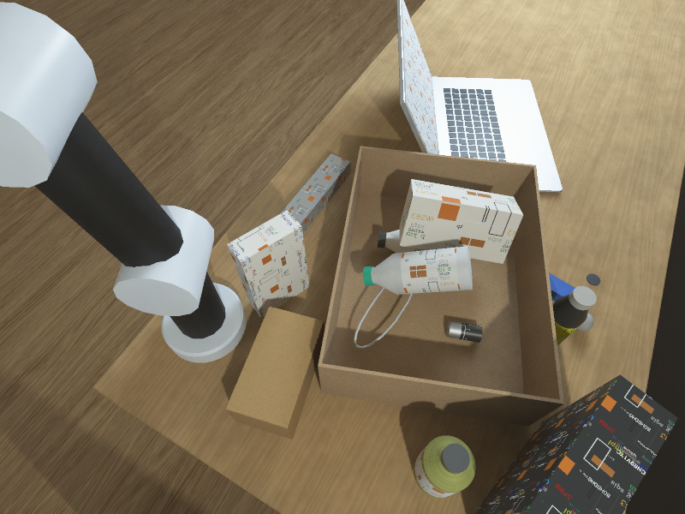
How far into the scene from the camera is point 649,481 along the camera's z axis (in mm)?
878

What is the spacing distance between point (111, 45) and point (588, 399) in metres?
2.79

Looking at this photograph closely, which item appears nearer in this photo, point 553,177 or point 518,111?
point 553,177

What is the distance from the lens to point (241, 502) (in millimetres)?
1210

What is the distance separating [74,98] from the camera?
1.167 ft

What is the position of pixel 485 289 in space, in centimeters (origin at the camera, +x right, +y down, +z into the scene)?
(24.2, 5.4, 74.3)

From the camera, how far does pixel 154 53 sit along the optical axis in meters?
2.37

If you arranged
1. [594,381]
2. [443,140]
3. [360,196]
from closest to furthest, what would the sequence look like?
[594,381]
[360,196]
[443,140]

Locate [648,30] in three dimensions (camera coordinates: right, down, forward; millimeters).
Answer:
(824, -610, 1180)

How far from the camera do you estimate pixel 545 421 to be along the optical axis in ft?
1.98

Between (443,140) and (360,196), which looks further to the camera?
(443,140)

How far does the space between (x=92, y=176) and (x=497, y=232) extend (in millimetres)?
529

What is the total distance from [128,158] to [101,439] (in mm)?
1191

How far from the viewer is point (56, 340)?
1469mm

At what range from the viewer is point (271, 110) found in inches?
83.18

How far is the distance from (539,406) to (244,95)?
2.04 metres

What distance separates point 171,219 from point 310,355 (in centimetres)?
25.7

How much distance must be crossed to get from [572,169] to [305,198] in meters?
0.55

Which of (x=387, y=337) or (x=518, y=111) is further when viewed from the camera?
(x=518, y=111)

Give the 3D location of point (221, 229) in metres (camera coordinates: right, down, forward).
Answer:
(-0.476, -0.109, 1.722)

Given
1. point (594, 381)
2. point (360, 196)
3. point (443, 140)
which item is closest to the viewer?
point (594, 381)

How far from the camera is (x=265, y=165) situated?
6.268 feet

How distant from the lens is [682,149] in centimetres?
93.1
